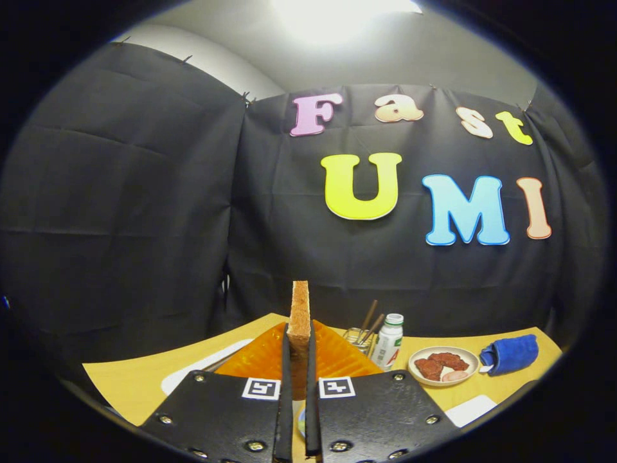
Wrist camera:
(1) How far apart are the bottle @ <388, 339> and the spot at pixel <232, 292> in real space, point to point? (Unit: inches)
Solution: about 29.4 in
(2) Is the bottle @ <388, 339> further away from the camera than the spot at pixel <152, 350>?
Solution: nope
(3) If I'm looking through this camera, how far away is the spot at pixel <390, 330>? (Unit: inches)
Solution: about 13.5 in
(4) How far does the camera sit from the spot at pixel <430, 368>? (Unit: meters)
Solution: about 0.322 m
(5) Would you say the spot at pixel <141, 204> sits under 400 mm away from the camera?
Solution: nope
